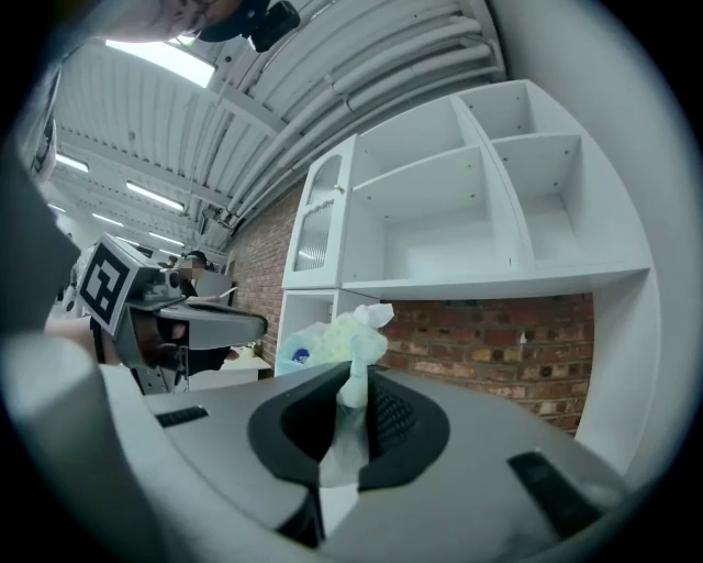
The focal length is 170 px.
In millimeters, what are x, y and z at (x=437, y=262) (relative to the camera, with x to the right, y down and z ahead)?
(290, -60, 527)

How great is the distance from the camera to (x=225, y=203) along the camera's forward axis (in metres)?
2.413

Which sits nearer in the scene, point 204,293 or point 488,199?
point 488,199

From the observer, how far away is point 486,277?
0.246 m

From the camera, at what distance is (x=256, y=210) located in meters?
2.375

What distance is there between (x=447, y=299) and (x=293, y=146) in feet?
5.443

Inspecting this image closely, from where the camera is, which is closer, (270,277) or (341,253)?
(341,253)

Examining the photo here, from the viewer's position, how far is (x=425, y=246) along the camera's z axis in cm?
56.4

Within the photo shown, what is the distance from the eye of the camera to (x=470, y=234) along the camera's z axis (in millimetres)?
472

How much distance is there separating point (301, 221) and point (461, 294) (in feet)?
2.045

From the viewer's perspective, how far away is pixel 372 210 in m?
0.596

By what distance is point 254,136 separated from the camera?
1369mm

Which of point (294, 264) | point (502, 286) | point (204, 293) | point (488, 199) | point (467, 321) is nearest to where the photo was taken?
point (502, 286)

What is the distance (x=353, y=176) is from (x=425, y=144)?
368mm

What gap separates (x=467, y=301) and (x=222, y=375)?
1374mm

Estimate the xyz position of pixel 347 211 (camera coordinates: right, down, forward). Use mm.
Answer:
(-15, -210, 491)

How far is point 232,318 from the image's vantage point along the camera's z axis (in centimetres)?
13.5

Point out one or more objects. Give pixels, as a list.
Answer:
- pack [326, 339]
- wrapper [353, 378]
